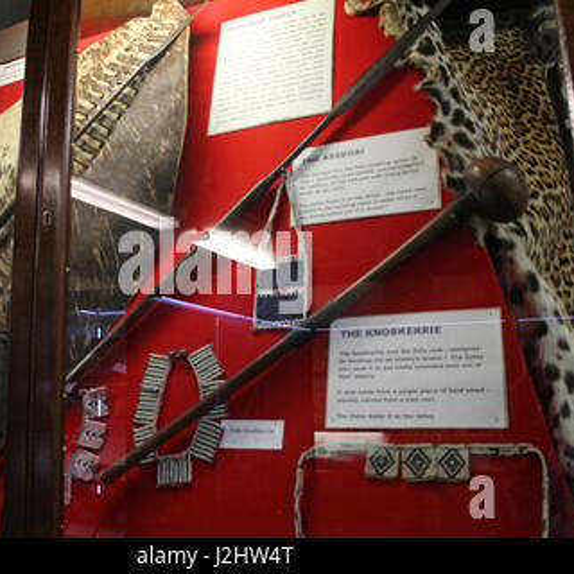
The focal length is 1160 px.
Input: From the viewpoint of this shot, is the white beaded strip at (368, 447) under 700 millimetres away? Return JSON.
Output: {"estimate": false}
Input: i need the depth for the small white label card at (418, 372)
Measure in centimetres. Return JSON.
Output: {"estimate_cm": 138.0}
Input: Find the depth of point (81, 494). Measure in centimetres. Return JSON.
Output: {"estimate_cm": 149.4}
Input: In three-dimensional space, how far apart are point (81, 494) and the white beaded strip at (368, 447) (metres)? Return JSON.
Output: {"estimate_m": 0.378}
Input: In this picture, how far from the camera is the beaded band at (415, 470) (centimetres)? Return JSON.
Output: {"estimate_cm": 137.5}
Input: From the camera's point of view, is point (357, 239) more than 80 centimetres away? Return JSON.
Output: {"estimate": true}
